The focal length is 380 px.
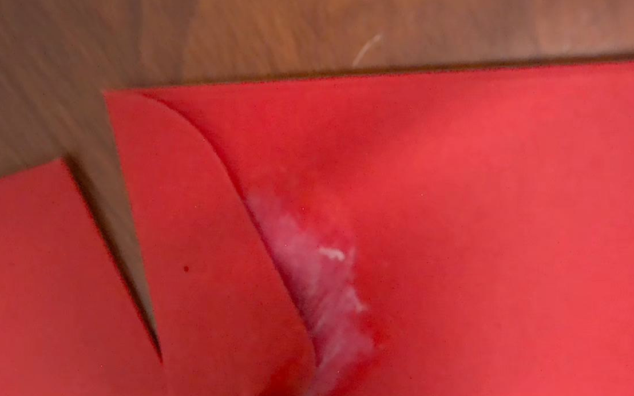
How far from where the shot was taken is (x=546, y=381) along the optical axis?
0.089 meters

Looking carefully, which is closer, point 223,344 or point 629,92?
point 629,92

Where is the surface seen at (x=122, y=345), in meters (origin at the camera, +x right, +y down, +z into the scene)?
(-0.046, 0.033, 0.087)

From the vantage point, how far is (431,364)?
8.8 cm

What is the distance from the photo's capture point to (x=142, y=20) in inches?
2.46

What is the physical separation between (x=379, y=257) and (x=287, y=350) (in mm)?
30

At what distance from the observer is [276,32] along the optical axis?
6.3cm

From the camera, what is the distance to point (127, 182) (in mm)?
72

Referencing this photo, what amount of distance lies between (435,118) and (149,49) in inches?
1.99

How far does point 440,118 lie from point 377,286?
33 mm

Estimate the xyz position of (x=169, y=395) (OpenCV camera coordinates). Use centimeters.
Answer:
(-3.7, 4.6, 9.2)

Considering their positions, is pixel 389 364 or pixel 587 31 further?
pixel 389 364

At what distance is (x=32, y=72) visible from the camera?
0.066 metres

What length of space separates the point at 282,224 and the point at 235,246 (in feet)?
0.037

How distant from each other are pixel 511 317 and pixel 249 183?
0.058m

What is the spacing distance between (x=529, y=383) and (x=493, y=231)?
3.6cm

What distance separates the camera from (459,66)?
0.065 meters

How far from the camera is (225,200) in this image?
7.4 centimetres

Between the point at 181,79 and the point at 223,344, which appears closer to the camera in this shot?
the point at 181,79

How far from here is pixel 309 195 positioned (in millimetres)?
73

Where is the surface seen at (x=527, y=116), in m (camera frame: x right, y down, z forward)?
(0.034, -0.013, 0.068)
